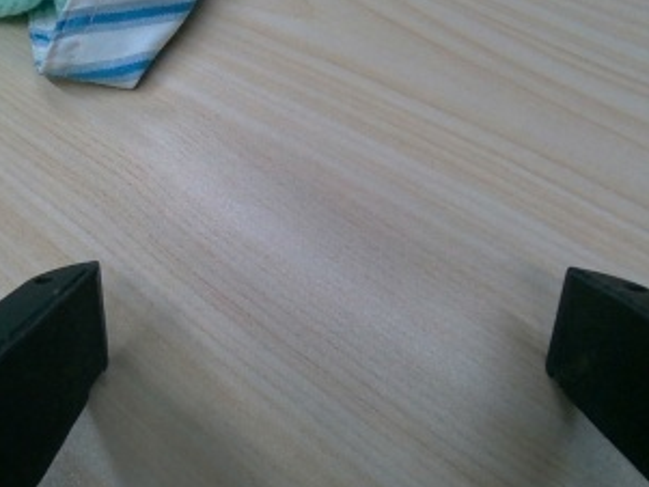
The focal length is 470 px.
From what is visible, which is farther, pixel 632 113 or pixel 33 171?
pixel 632 113

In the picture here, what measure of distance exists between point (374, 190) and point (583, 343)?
0.190 ft

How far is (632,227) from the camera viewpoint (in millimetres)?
122

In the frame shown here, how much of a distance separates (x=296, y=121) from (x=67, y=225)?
65mm

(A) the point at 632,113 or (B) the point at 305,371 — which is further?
(A) the point at 632,113

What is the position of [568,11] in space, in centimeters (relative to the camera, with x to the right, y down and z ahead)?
(7.8, -7.5, 15.8)

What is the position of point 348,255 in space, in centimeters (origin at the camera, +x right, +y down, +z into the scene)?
(0.5, 0.3, 11.1)

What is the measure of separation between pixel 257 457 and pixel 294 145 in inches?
3.00

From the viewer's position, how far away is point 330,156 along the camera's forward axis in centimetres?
12.4

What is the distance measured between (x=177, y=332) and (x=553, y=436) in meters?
0.079

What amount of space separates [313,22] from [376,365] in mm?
107

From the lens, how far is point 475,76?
0.142 meters

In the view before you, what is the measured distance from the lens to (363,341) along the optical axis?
0.102 metres

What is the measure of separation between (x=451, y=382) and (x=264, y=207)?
5.8 centimetres

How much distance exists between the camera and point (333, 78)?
0.137 metres

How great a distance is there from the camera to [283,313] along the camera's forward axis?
10.3 centimetres

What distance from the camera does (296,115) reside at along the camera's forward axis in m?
0.130

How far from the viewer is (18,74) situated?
0.128 m

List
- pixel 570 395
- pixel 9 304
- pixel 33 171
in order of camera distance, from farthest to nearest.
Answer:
pixel 33 171 → pixel 570 395 → pixel 9 304

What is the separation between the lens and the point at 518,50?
14.8cm

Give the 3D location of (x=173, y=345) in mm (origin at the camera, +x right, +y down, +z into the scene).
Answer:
(-32, 22, 97)

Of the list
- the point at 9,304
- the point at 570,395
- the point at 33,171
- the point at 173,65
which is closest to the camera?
the point at 9,304

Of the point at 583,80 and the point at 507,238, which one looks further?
the point at 583,80
